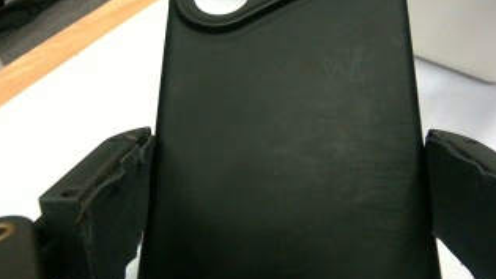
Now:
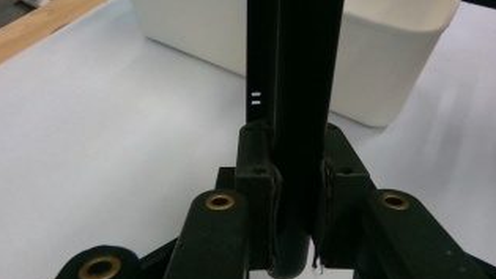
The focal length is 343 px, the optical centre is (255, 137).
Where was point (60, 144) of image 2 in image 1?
hidden
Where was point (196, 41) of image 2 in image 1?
out of view
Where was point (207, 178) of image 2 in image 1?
hidden
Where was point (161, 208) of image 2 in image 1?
hidden
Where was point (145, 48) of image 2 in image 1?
hidden
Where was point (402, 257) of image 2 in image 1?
on the gripper
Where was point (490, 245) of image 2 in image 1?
out of view
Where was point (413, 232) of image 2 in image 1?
on the gripper
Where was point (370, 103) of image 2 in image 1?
[494, 54]
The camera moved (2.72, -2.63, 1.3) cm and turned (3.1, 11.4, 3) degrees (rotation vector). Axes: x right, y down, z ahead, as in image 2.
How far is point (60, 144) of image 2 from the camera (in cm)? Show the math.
Match in image 1: hidden, so can't triangulate
Depth: about 26.9 cm
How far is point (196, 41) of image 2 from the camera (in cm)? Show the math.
Match in image 1: out of view, so can't triangulate
Depth: about 31.1 cm
